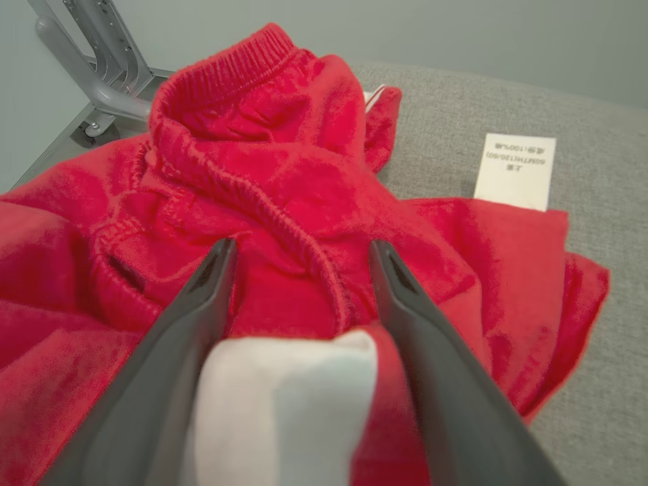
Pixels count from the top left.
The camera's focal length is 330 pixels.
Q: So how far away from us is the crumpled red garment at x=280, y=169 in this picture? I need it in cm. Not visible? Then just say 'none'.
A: About 11.2cm
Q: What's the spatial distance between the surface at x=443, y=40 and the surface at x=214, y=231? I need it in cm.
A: About 49.8cm
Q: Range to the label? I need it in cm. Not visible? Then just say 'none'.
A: About 13.7cm
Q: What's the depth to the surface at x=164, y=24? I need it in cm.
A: About 60.1cm
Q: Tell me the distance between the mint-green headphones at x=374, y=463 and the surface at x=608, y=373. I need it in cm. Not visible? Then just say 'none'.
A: none
